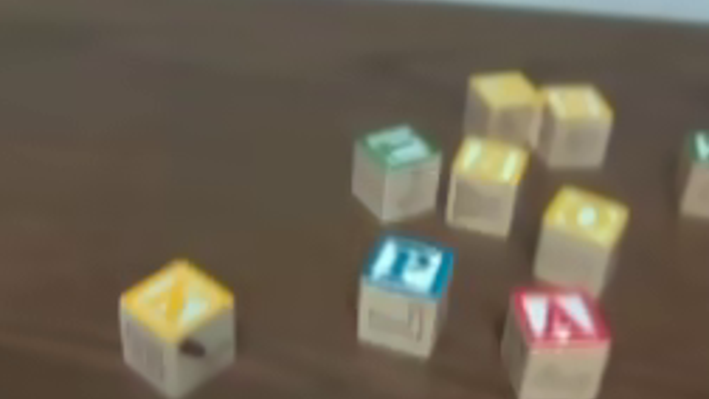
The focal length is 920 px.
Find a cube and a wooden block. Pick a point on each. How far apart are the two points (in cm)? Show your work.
Cube: at (406, 276), depth ≈ 33.8 cm
Wooden block: at (181, 304), depth ≈ 32.1 cm
Difference across the image ≈ 8.0 cm
Depth difference = 33.8 - 32.1 = 1.7 cm
Distance = √(difference across the image² + depth difference²) = √(8.0² + 1.7²) = 8.2 cm
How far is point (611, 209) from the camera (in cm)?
38.2
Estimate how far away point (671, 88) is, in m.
0.539
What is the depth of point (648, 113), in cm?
51.1
